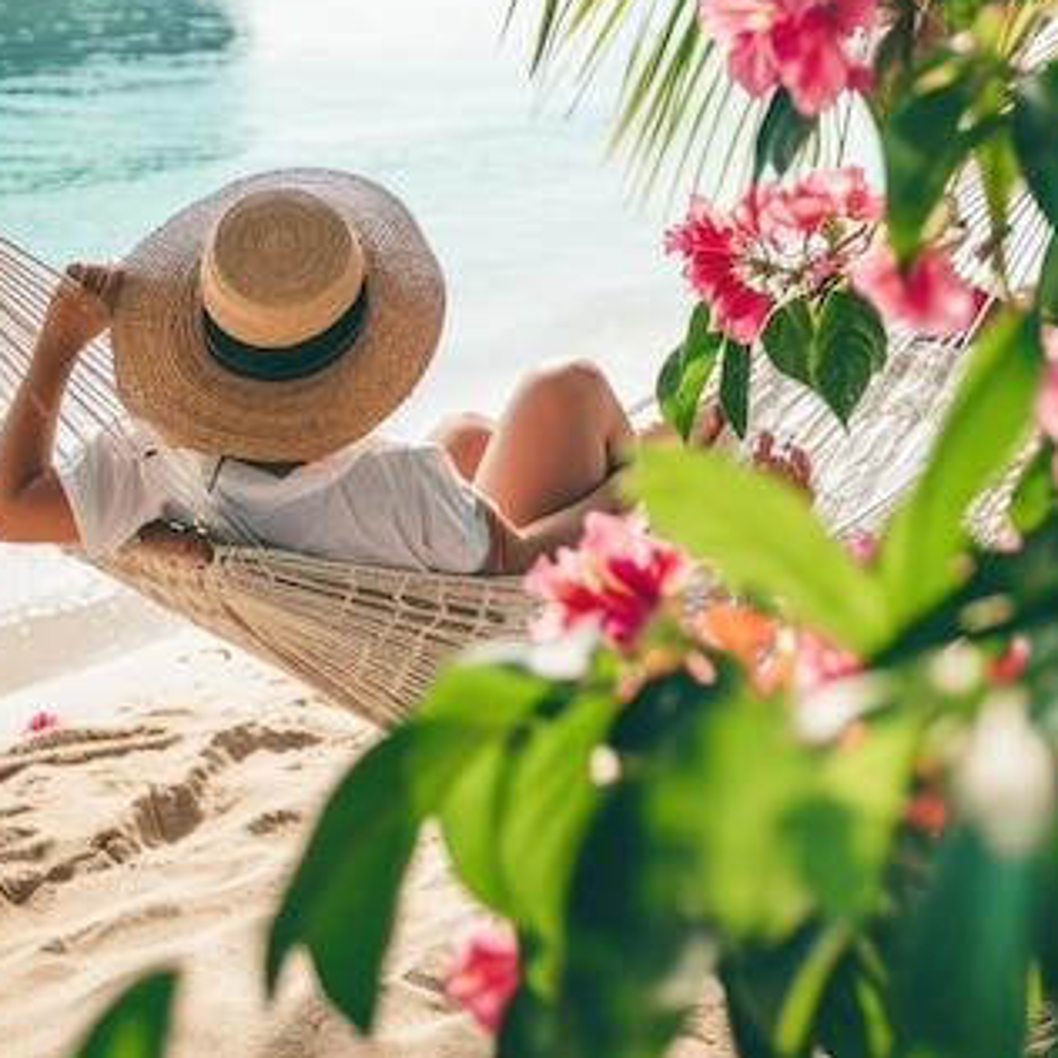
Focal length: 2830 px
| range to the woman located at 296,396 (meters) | 3.21 |
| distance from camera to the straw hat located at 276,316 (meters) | 3.17 |
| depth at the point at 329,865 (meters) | 1.61 |
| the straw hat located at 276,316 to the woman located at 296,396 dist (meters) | 0.10 |
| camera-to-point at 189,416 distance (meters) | 3.18 |
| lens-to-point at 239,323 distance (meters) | 3.17 |
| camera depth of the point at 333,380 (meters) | 3.22 |
